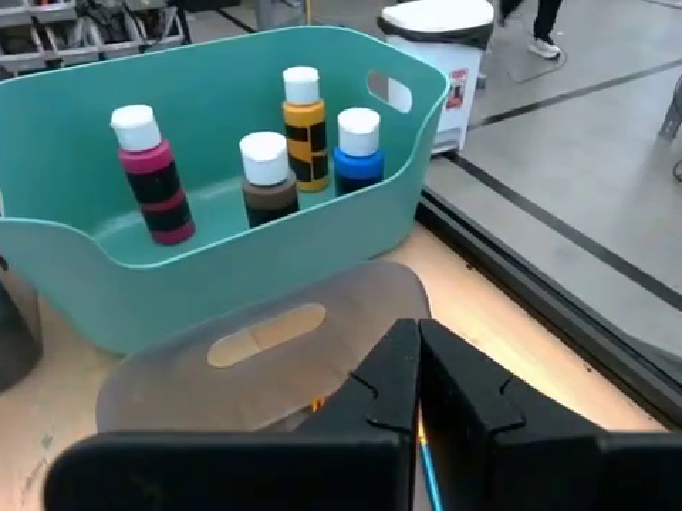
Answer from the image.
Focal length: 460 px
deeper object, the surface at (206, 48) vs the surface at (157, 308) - the surface at (206, 48)
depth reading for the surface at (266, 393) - 238 mm
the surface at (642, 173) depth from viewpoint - 1895 mm
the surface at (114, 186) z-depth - 360 mm
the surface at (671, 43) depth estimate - 3089 mm
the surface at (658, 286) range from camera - 1408 mm
